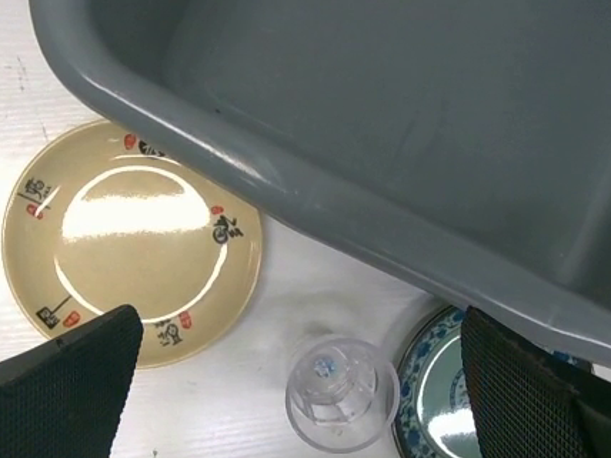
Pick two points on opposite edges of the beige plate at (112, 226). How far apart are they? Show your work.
Actual span ≈ 14.8 cm
Edges: (15, 189), (233, 322)
Span in the image = √((233 − 15)² + (322 − 189)²) = 255 px
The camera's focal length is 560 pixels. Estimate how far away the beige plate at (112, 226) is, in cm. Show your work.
Distance from the camera = focal length × actual span ÷ span in the image = 560 × 14.8 ÷ 255 = 32.5 cm
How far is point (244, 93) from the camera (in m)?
0.351
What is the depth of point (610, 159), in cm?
40.0
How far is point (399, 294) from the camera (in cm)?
37.9
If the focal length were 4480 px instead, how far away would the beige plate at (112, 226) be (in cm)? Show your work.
Distance from the camera = focal length × actual span ÷ span in the image = 4480 × 14.8 ÷ 255 = 260.0 cm
